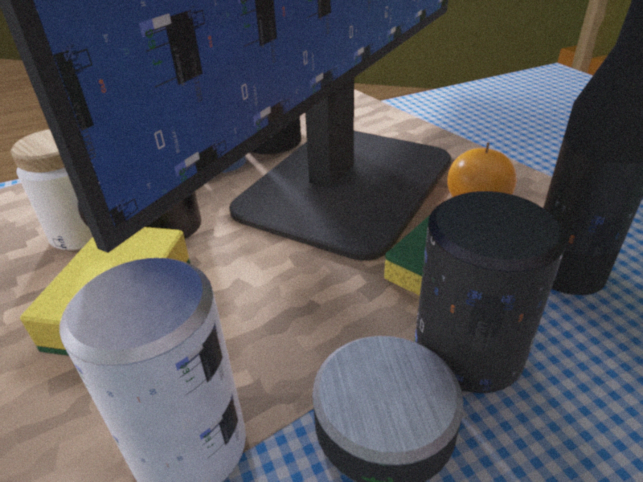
the monitor @ (216, 100) or the spot at (436, 457) farther away	the monitor @ (216, 100)
the can @ (158, 369)–the monitor @ (216, 100) distance	169mm
the can @ (158, 369) depth value	200mm
Euclidean the spot at (640, 25)–the spot at (39, 83)	315mm
closer to camera (the spot at (640, 25) vs the spot at (39, 83))	the spot at (39, 83)
